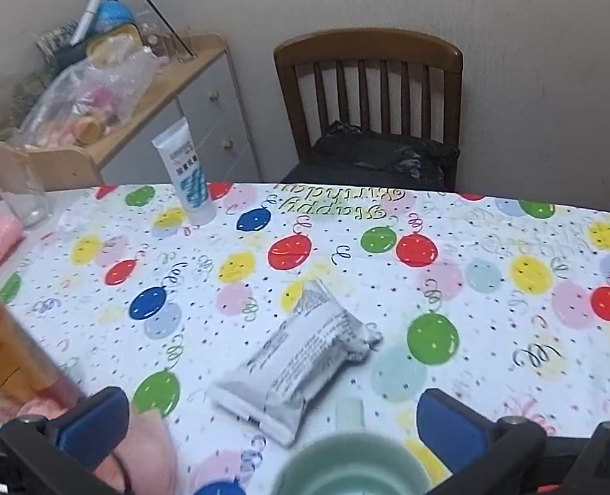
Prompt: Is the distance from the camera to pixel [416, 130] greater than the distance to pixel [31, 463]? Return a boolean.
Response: true

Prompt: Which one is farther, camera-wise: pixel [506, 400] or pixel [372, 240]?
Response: The more distant is pixel [372, 240].

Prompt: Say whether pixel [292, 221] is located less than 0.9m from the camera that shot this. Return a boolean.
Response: true

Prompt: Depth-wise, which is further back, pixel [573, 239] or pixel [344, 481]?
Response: Pixel [573, 239] is the farther one.

